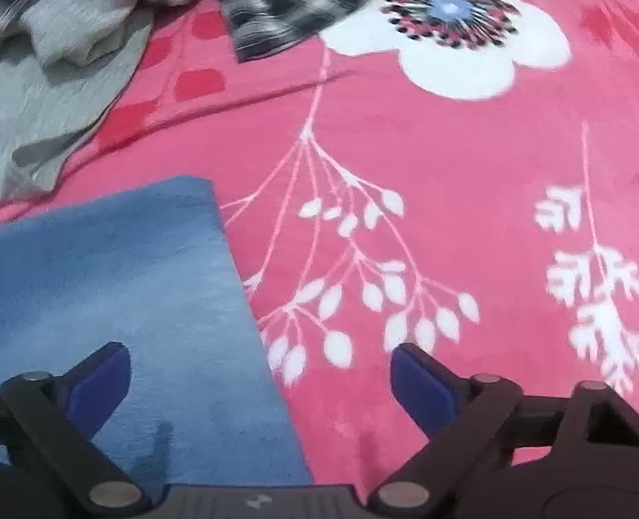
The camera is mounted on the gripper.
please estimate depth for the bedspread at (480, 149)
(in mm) 348 mm
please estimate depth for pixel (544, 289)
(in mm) 291 mm
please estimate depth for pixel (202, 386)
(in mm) 253 mm
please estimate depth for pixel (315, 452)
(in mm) 253 mm
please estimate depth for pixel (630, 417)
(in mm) 80 mm
